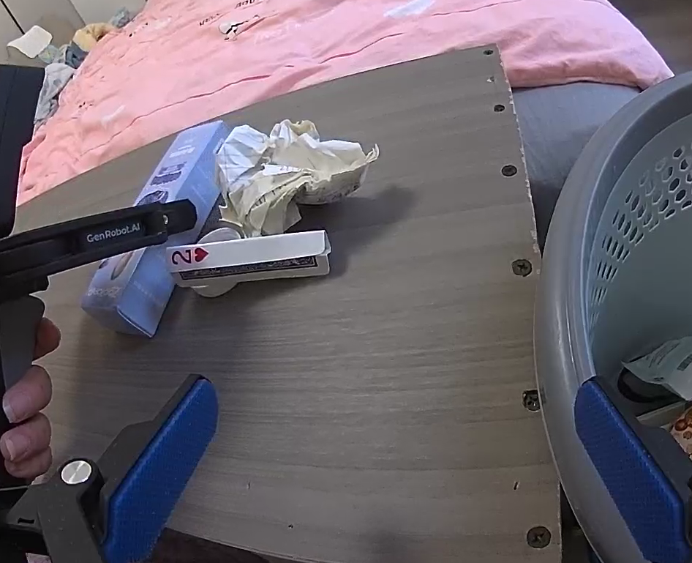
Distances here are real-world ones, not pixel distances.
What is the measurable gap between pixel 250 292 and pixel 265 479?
0.10 metres

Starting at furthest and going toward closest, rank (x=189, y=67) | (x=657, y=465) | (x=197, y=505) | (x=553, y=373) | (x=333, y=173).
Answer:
(x=189, y=67)
(x=333, y=173)
(x=197, y=505)
(x=553, y=373)
(x=657, y=465)

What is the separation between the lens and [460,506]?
13.3cm

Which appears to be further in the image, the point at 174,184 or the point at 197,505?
the point at 174,184

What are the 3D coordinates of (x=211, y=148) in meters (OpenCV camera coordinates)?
(-0.087, -0.082, 0.268)

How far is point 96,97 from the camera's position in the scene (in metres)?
0.97

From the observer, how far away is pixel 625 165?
0.15 metres

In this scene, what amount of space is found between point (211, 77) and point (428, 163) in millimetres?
571

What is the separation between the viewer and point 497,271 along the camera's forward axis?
177 mm

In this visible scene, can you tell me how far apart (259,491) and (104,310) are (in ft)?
0.43

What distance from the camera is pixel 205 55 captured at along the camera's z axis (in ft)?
2.49

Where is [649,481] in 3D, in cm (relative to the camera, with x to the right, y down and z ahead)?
(5.6, 3.9, 6.5)

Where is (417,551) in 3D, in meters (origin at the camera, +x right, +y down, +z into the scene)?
(0.021, 0.091, 0.129)

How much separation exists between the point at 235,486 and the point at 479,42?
47.4 centimetres

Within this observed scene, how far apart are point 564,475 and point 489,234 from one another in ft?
0.36

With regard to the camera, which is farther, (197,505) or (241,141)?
(241,141)

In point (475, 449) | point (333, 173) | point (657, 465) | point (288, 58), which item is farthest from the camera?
point (288, 58)

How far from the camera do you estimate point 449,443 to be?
14.7 cm

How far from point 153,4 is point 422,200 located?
2179 mm

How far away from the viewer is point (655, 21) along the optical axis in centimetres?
111.7

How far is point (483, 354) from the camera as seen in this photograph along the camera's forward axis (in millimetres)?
160

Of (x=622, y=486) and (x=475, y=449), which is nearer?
(x=622, y=486)

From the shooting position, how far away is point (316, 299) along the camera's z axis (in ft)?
0.68
